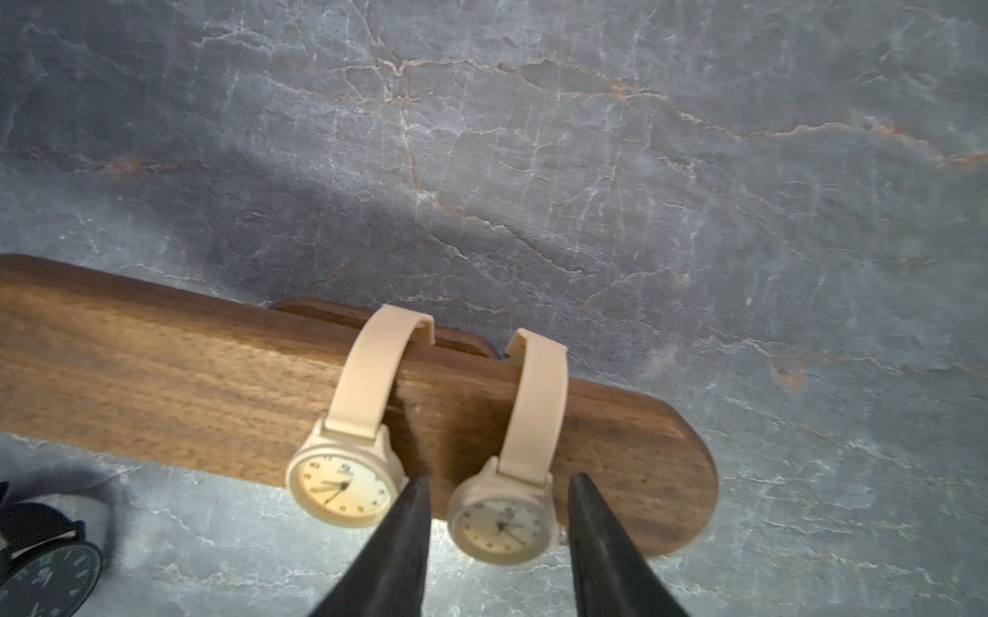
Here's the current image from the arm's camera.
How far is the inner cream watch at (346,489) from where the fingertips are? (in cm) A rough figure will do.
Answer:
Looks like 4cm.
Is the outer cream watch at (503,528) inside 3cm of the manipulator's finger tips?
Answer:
yes
